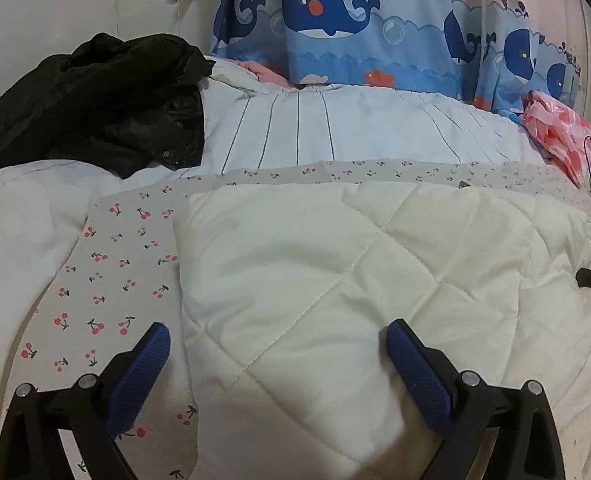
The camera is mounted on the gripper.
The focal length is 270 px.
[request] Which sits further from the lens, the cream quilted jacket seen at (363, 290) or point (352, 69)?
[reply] point (352, 69)
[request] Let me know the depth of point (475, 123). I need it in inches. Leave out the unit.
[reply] 19.2
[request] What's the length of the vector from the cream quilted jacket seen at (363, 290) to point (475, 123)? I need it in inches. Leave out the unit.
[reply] 24.8
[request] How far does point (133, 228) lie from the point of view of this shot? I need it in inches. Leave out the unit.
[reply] 9.4
